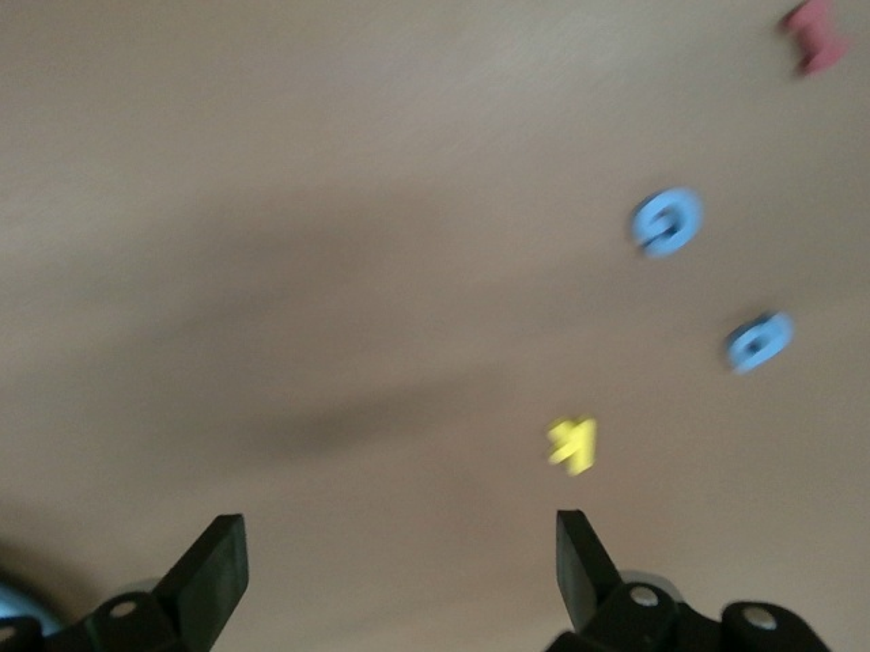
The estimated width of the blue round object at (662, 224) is 4.1 cm.
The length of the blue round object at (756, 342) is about 4.0 cm.
